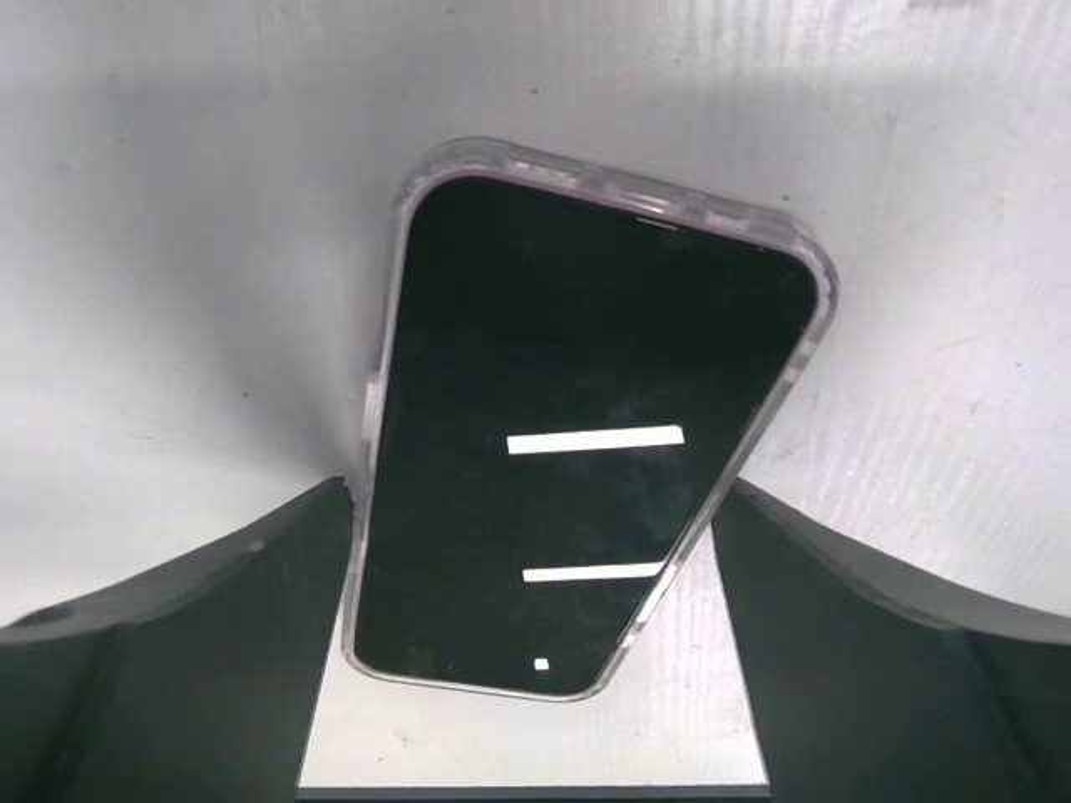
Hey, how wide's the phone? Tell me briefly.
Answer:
Around 7.4 cm across.
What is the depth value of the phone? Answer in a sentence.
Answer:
It's roughly 11.2 cm from the lens.
